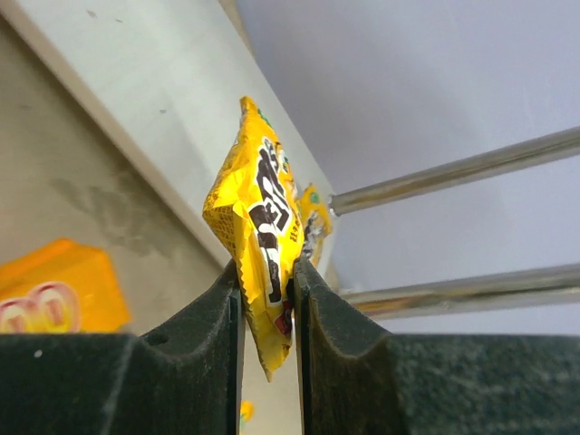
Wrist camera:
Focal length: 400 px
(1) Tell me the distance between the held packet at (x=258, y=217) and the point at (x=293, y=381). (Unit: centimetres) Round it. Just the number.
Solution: 36
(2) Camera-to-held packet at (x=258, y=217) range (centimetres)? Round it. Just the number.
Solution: 13
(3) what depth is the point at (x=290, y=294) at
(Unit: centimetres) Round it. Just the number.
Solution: 12
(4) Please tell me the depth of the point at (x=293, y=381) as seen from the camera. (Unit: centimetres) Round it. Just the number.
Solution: 44
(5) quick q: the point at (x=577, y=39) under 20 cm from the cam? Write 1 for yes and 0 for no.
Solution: 0
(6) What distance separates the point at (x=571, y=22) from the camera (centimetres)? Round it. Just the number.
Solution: 41
